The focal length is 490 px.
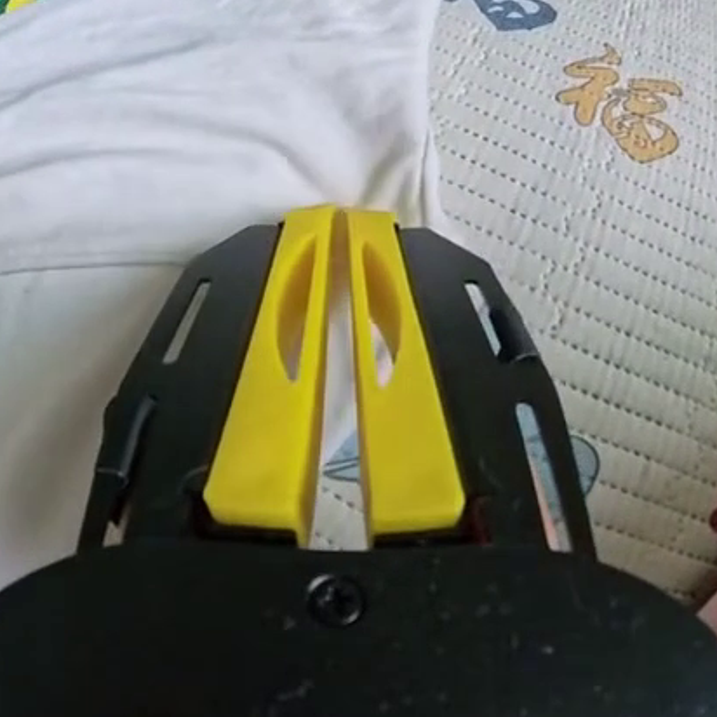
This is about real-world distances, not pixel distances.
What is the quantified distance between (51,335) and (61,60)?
155mm

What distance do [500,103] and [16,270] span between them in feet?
0.80

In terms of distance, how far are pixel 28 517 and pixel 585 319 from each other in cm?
23.5

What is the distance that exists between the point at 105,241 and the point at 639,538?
0.24 metres

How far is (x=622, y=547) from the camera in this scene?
17.4cm

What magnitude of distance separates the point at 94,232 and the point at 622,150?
0.829 ft

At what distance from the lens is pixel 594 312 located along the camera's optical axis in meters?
0.19

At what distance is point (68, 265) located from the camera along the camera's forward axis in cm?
18.1

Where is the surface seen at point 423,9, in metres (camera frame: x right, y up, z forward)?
(0.035, 0.172, 0.204)

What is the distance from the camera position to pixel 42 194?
0.601ft

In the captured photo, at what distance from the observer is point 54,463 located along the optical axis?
169mm

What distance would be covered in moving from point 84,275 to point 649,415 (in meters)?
0.24

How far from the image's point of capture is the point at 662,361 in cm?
18.9

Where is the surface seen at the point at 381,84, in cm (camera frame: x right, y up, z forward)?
(1.1, 11.9, 19.4)

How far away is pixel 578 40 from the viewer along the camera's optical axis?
0.23 m

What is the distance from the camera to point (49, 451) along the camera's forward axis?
0.557 feet

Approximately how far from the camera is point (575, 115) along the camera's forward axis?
217mm

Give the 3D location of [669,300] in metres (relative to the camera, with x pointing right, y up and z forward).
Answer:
(0.138, 0.019, 0.195)
